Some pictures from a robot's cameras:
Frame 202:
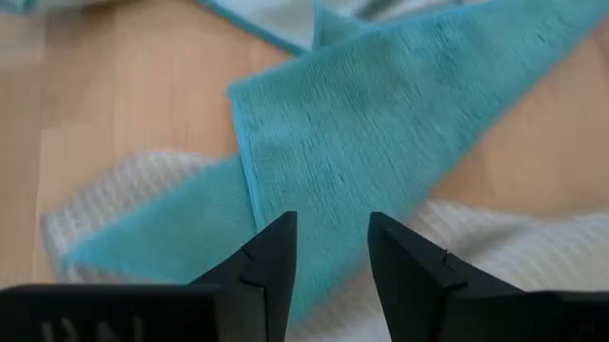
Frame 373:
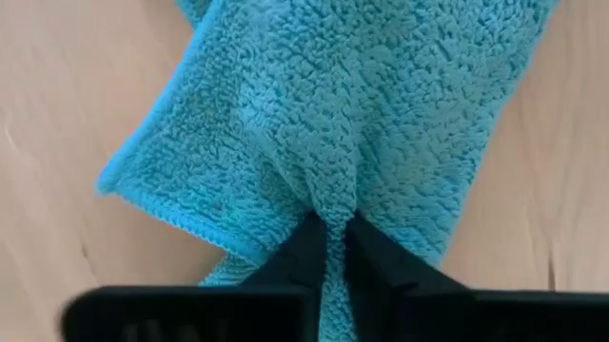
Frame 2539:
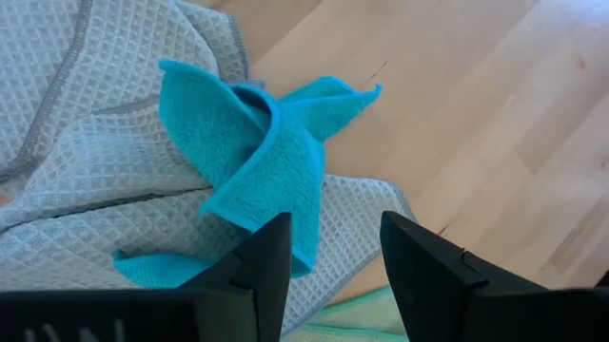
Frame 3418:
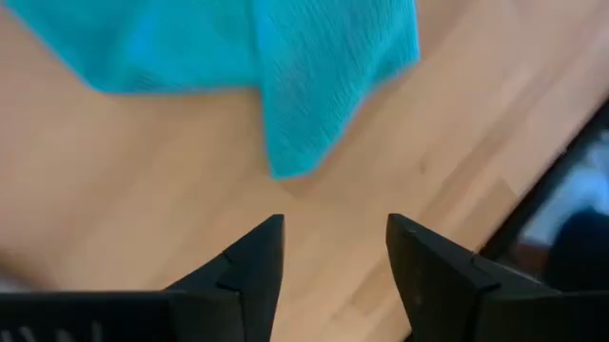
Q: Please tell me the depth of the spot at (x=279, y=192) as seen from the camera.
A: Close to 21.3 centimetres.
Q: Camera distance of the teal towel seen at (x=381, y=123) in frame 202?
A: Approximately 19.7 centimetres.
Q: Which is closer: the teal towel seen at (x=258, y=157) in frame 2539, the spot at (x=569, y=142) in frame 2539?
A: It looks like the teal towel seen at (x=258, y=157) in frame 2539 is nearer.
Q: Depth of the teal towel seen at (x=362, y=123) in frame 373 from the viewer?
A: Around 9.5 centimetres.
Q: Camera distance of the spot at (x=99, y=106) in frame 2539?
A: Roughly 21.3 centimetres.
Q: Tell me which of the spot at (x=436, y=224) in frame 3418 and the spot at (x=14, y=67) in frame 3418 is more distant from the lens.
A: The spot at (x=436, y=224) in frame 3418 is deeper.
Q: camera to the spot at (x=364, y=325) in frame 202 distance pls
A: Looks like 17.4 centimetres.
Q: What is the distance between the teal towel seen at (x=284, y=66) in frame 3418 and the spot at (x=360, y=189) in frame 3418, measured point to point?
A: They're about 10.8 centimetres apart.
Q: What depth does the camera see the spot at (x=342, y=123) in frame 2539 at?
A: I'd estimate 25.8 centimetres.
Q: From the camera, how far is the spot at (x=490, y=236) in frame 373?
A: Depth: 10.3 centimetres.
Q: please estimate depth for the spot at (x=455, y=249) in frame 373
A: That's 10.4 centimetres.
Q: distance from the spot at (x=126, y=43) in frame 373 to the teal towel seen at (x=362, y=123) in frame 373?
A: They're about 7.3 centimetres apart.
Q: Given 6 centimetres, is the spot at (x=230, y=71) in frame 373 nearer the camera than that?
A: Nope
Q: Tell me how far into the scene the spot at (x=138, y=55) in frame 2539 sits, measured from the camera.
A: That's 21.4 centimetres.
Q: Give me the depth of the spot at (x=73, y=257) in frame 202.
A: 18.0 centimetres or so.
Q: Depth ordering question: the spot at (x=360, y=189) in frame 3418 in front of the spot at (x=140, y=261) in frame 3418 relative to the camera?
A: Nope
